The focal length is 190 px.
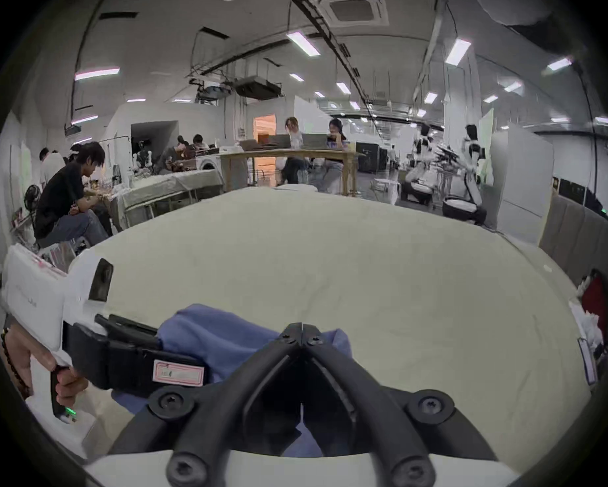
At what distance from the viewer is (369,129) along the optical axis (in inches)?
266.27

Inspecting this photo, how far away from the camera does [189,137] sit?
530.2 centimetres

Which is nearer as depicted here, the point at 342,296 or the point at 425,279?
the point at 342,296

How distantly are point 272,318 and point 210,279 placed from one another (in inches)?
6.38

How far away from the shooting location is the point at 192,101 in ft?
15.943

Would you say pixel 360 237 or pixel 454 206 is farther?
pixel 454 206

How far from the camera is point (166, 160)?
2.732 m

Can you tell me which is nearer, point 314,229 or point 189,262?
point 189,262

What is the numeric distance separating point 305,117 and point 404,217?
7.580m

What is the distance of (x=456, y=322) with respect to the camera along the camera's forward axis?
230mm

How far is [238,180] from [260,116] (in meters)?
5.751

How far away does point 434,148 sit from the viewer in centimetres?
250.5

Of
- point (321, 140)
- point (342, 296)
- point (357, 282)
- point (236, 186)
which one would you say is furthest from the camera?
point (236, 186)

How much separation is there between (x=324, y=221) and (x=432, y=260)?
36.7 cm

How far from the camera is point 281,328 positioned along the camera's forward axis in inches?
9.61

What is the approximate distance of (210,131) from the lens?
590.0cm

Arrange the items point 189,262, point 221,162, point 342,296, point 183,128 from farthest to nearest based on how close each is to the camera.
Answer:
point 183,128, point 221,162, point 189,262, point 342,296

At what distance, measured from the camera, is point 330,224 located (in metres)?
0.608

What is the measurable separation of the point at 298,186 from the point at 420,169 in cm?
283.5

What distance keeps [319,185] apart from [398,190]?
1833 mm

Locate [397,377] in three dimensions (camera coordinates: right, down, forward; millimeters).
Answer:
(112, 161, 170)

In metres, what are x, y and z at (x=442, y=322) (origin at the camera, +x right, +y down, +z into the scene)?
(0.229, 0.131, 0.236)

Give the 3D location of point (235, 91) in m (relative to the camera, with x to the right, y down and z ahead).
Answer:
(-2.729, -5.990, 5.475)
